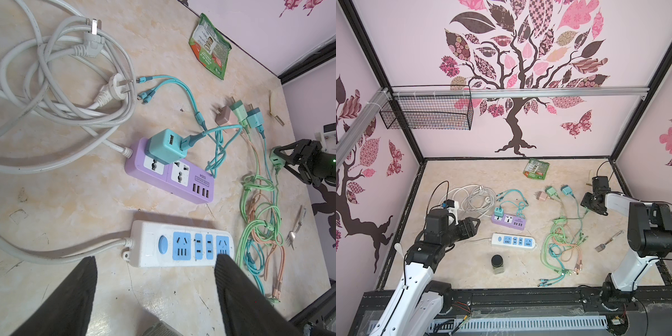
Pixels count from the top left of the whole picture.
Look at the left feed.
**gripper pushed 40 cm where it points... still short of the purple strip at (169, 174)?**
Nope

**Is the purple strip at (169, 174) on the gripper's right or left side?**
Right

